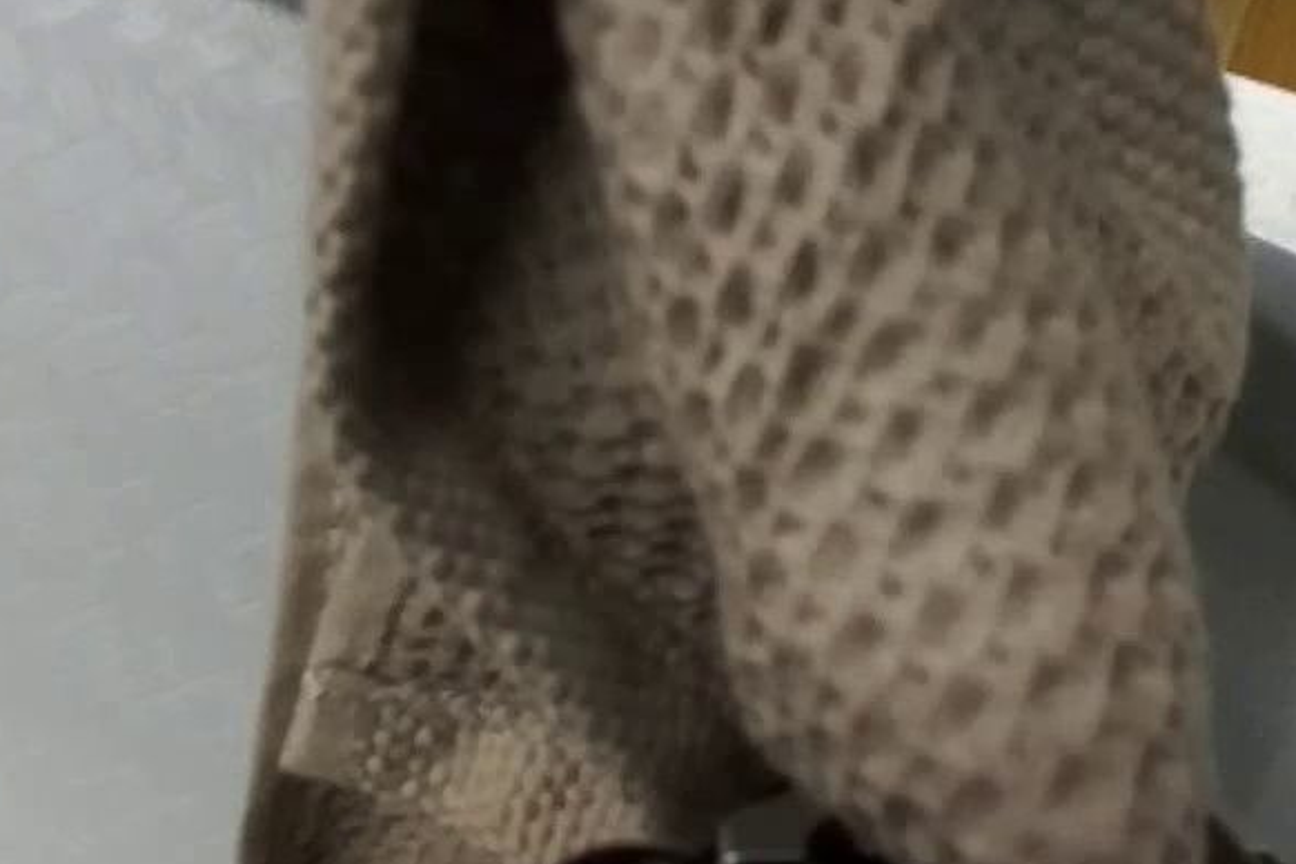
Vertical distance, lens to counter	24.8 centimeters
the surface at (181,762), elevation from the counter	0.0 centimeters
